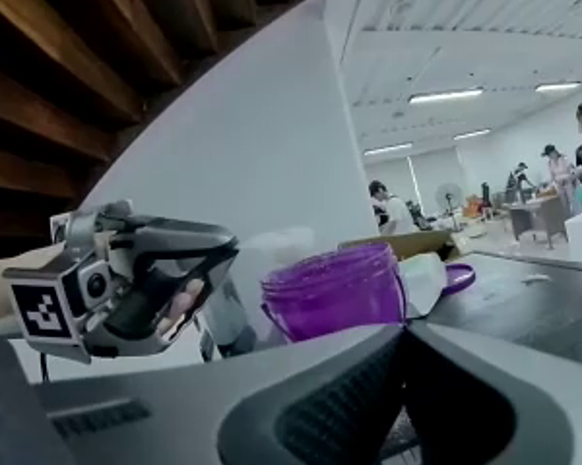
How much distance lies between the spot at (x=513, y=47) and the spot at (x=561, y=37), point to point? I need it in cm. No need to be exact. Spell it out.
Eighty-one centimetres
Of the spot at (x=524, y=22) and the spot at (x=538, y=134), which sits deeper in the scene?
The spot at (x=538, y=134)
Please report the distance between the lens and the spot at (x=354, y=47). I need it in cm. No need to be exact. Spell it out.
Two hundred twenty-six centimetres
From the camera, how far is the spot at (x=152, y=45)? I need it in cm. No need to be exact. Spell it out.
One hundred twenty-one centimetres
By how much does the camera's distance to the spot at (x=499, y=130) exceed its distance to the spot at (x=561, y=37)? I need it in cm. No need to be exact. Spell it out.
One hundred seventy-five centimetres
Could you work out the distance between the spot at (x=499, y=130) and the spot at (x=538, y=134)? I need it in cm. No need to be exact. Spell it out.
Sixty-seven centimetres
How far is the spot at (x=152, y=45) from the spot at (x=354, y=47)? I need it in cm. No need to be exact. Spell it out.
One hundred seventy-seven centimetres
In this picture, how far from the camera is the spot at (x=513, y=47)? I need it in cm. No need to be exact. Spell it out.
Two hundred twenty centimetres
